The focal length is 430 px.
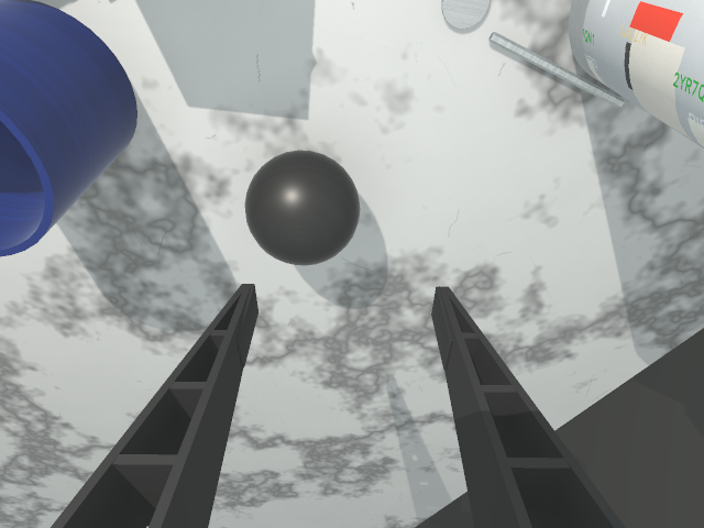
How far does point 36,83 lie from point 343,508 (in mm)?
507

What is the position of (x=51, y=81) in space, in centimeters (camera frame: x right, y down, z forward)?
(-10.8, -6.6, 15.5)

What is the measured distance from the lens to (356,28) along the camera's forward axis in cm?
19.1

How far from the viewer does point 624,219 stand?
0.844ft

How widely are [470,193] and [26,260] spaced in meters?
0.273

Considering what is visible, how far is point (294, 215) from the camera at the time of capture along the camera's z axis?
0.617 ft

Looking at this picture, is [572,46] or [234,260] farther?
[234,260]

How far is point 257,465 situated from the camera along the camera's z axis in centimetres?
43.7

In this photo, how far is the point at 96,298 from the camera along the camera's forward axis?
290 millimetres

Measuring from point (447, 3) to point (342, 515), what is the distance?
531mm

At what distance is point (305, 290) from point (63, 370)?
0.688ft

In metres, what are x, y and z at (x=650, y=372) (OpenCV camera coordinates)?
(0.297, 0.108, 0.430)

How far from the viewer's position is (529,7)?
0.614ft

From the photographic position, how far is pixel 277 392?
359 mm

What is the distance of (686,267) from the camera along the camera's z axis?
11.10 inches

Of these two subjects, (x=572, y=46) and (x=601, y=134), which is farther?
(x=601, y=134)

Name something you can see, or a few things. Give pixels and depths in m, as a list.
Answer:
- coin (464, 12): 0.186 m
- ball (301, 208): 0.188 m

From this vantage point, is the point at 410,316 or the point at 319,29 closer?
the point at 319,29
